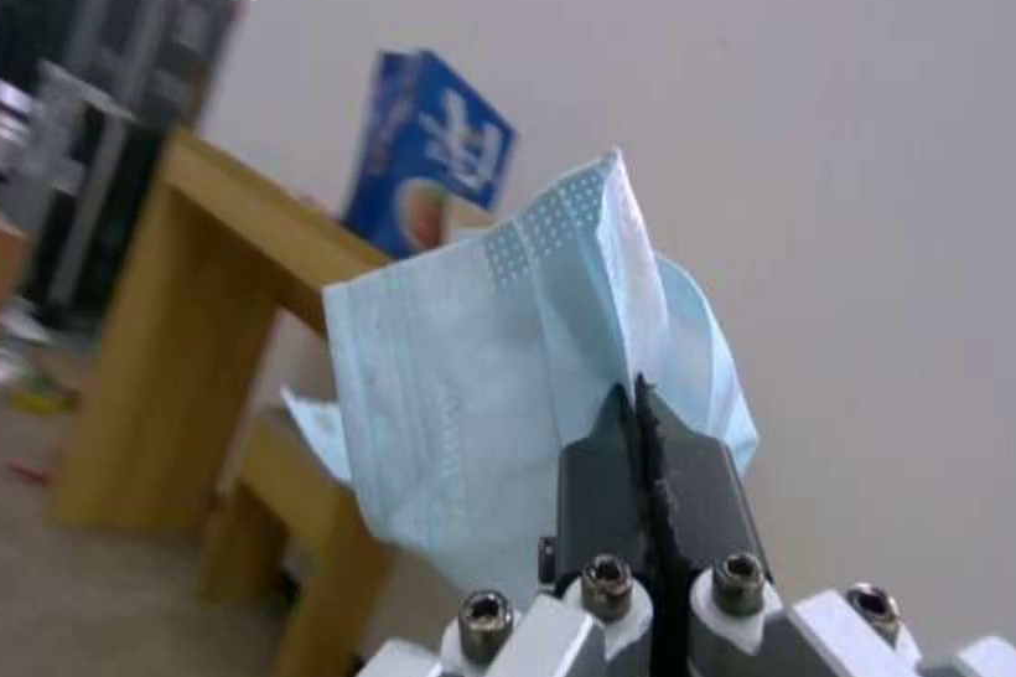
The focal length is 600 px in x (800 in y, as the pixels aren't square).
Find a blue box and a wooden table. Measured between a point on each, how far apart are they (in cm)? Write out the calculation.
Blue box: pixel (430, 141), depth: about 110.4 cm
Wooden table: pixel (181, 306), depth: about 146.2 cm
Gap across the image: about 72.0 cm
Depth gap = 146.2 - 110.4 = 35.8 cm
Distance = sqrt(gap across the image^2 + depth gap^2) = sqrt(72.0^2 + 35.8^2) = 80.4 cm
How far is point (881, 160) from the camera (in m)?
1.06
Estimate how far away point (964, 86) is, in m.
1.00
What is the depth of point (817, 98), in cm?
110.9
